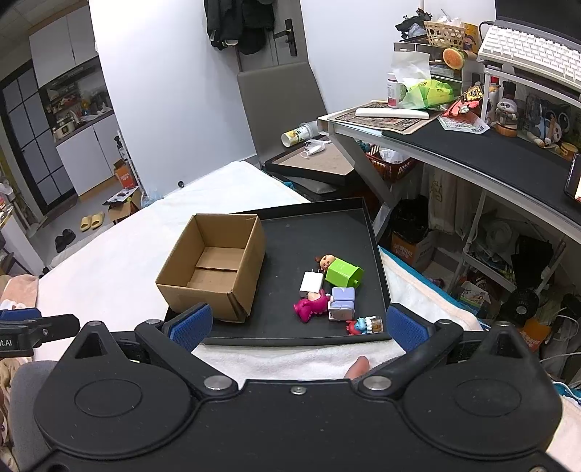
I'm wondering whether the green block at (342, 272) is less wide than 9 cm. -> yes
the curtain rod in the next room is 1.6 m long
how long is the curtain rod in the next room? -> 1.6 m
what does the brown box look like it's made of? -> brown cardboard
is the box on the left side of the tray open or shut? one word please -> open
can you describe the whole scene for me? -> a black tray sits on a white cloth, holding a brown box and a small group of colorful blocks and toys. to the right there's a cluttered desk with a white keyboard and shelves, and a kitchen area with white cabinets is visible at the back left. black robot gripper parts with blue pads fill the bottom of the view.
